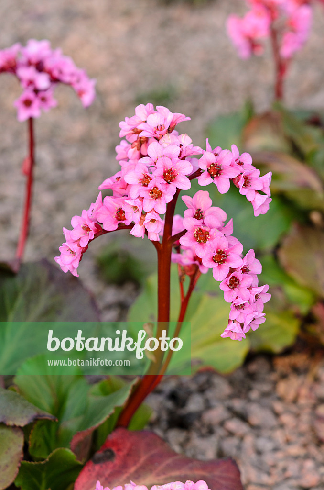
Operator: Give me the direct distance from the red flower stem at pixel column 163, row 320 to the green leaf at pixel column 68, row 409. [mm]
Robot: 109 millimeters or so.
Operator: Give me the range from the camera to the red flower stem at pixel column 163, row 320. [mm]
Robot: Somewhere near 413 millimeters.
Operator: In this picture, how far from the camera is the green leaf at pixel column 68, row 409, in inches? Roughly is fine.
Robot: It's about 19 inches away.
